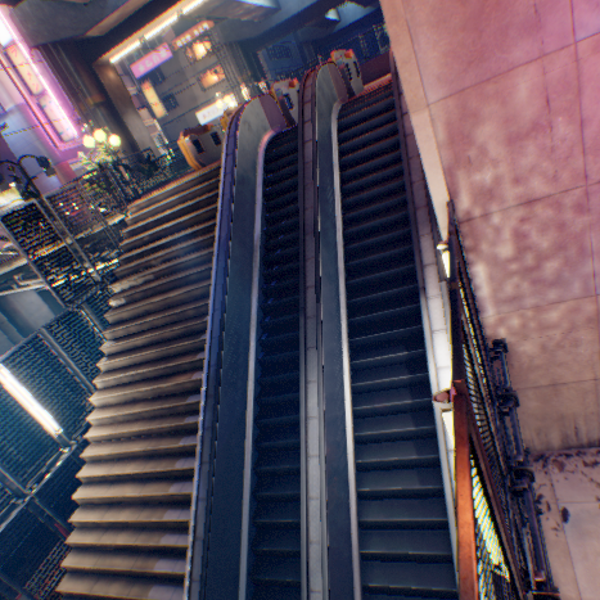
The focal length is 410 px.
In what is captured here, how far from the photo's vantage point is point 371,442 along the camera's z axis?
656cm

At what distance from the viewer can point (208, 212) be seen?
34.1 feet

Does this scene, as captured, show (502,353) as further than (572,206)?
Yes

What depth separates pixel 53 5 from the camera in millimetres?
20106

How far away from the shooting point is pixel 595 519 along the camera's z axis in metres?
5.66

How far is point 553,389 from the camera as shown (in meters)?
6.34

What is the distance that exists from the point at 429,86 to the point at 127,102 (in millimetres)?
23407

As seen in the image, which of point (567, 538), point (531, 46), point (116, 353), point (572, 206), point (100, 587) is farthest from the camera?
point (116, 353)

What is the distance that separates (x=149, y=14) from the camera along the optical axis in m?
20.5

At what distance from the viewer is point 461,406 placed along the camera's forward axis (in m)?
2.21

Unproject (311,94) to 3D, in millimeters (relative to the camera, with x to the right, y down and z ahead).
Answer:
(259, -4257, 9122)

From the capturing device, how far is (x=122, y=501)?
26.7 ft

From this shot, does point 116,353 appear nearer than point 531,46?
No

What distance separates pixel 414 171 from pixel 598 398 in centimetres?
472

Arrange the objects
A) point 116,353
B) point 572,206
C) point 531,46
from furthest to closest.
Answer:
point 116,353, point 572,206, point 531,46

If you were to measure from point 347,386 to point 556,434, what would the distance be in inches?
145

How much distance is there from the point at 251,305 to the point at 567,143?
5.83m

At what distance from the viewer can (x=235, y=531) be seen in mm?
6421

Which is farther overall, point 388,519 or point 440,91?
point 388,519

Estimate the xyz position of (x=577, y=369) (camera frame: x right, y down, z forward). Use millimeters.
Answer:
(4220, 1072, 6054)

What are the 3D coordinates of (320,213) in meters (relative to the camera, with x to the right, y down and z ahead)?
(0.39, -1.53, 7.72)

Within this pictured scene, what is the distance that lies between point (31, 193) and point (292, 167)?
10.3m

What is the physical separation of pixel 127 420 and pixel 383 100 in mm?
9142
